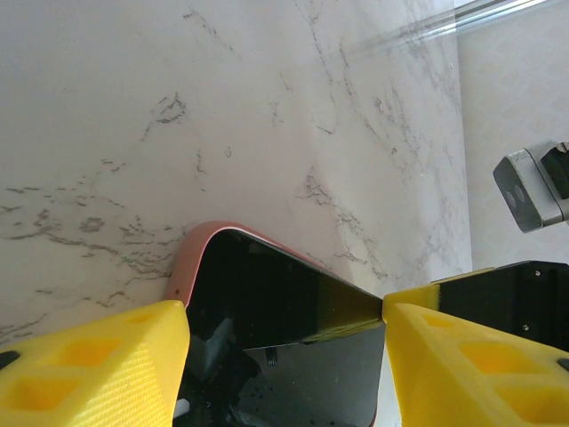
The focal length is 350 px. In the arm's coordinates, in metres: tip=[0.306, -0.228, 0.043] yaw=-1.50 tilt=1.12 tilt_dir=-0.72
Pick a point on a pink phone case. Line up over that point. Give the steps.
Pink phone case: at (190, 260)
Going straight down, the gripper lands at: (221, 313)
Error right in the picture ≈ -0.012 m
Error up in the picture ≈ 0.016 m
Picture right, in the arm's axes = (cos(yaw), sin(yaw)) = (cos(-1.50), sin(-1.50)) = (0.071, -0.997)
Picture up, in the arm's axes = (-sin(yaw), cos(yaw)) = (0.997, 0.071)
Move = error right × picture right + error up × picture up = -0.012 × (0.071, -0.997) + 0.016 × (0.997, 0.071) = (0.015, 0.013) m
Target = tip + move = (0.306, -0.228) + (0.015, 0.013) = (0.321, -0.215) m
Distance to move = √(0.015² + 0.013²) = 0.01985 m
Already lined up (within 0.02 m)? 0.01985 < 0.02, so yes
